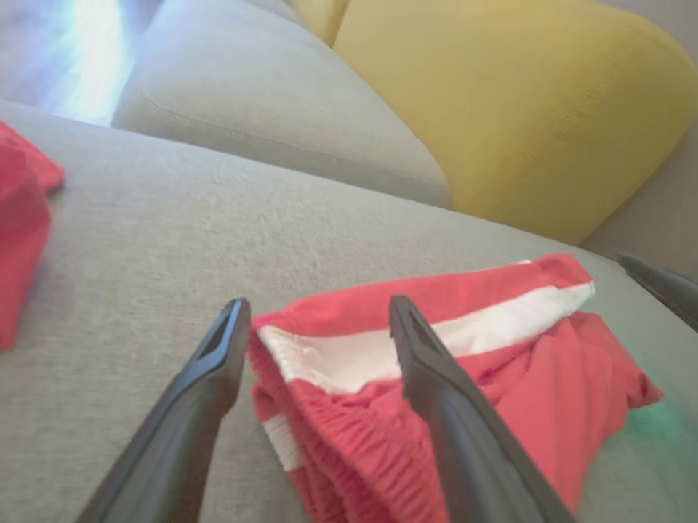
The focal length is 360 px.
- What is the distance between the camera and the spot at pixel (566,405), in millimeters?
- 176 mm
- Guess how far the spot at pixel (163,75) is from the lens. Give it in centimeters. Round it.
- 48 cm
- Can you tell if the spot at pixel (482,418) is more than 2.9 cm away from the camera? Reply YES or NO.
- YES
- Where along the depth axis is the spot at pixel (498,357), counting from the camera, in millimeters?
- 193 mm
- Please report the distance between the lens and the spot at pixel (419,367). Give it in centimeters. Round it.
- 8 cm
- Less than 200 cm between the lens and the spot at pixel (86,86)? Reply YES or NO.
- YES
